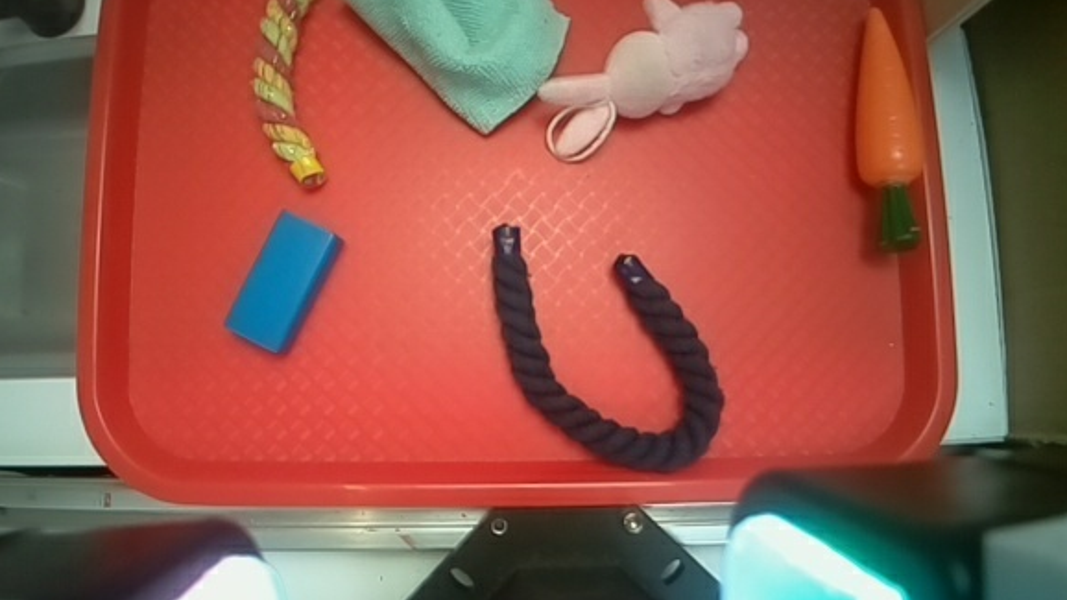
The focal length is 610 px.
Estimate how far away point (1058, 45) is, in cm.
25.9
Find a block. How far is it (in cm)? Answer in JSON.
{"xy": [287, 281], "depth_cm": 27.3}
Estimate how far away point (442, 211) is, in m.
0.292
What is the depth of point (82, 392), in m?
0.270
